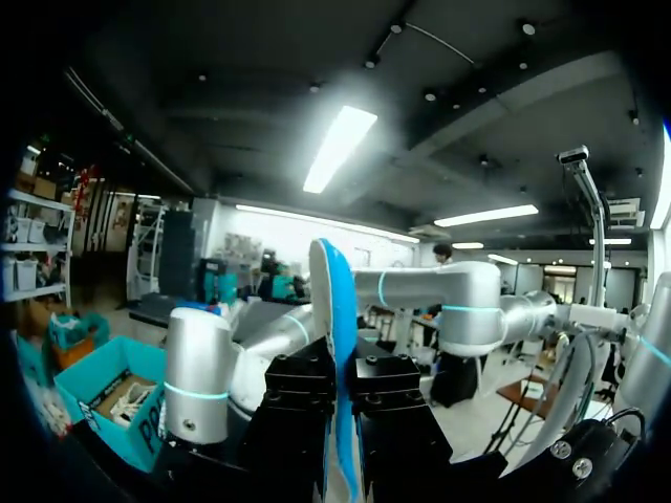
(1) quick check: the spot at [320, 105] or the spot at [449, 157] closer to cam?
Solution: spot at [320, 105]
(2) How far away from the viewer does the spot at [409, 88] sit, in metres? A rough figure will do. Just the number.
Solution: 1.6
(3) camera to the spot at [379, 170] distance pls
Give it in metres. A rough figure will do. Just the number.
Solution: 3.1
(4) Check if the spot at [371, 85] is closer to camera than the spot at [394, 134].
Solution: yes
(5) The spot at [473, 232] is how far from the camera, in metres? A rough figure will do. Just the number.
Solution: 5.0
(6) Kindly provide the distance between the spot at [371, 85] and the spot at [379, 170]. Give it in metres. A rough figure will do. Just the number.
Solution: 1.5
